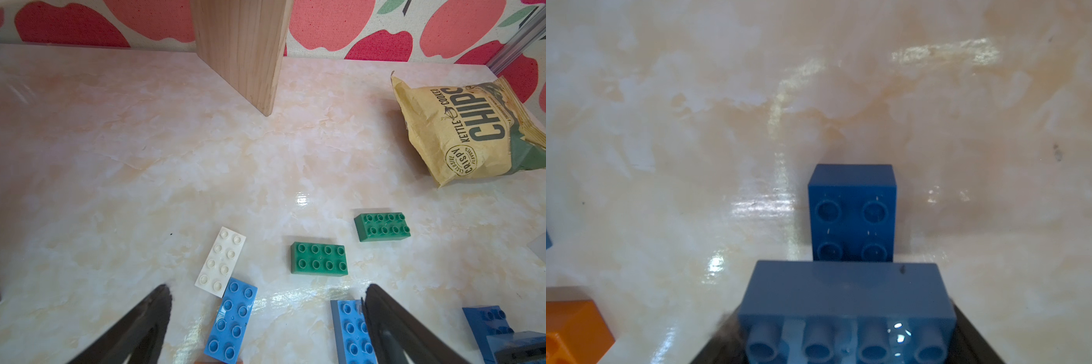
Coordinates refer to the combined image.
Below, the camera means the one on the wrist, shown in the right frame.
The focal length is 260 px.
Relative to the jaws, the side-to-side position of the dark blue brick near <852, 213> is 3 mm to the right.
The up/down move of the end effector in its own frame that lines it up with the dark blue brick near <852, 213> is 31 mm up.
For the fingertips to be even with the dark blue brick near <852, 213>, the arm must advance 15 mm.
